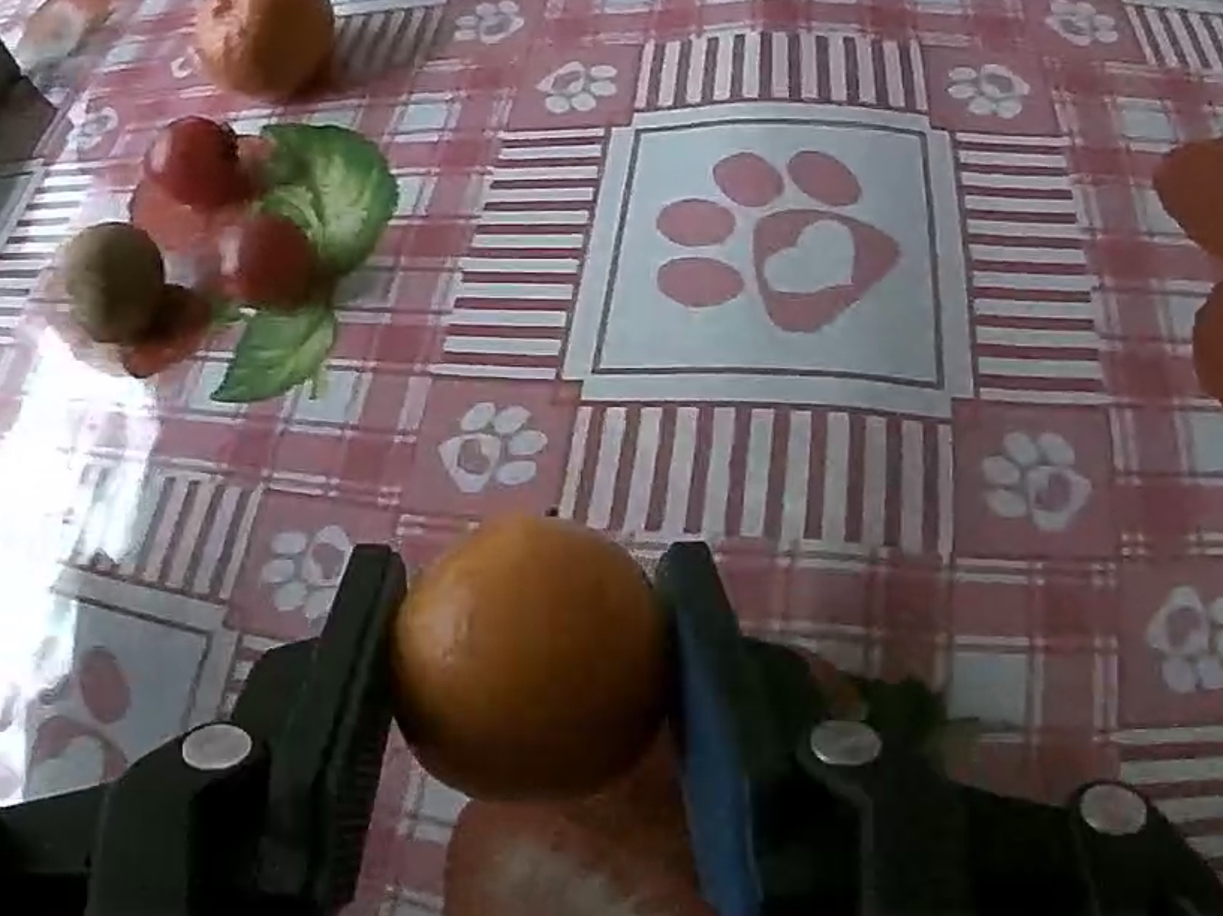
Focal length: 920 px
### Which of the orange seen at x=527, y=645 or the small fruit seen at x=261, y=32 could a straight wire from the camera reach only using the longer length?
the small fruit

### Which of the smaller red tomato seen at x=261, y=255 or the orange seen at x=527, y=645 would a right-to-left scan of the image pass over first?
the orange

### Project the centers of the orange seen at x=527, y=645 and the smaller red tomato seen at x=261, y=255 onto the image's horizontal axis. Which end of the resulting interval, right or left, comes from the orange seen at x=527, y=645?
right

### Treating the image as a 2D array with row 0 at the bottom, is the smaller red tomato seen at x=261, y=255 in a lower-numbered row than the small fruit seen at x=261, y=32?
yes

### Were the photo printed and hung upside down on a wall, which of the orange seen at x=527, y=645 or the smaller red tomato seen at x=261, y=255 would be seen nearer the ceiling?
the orange

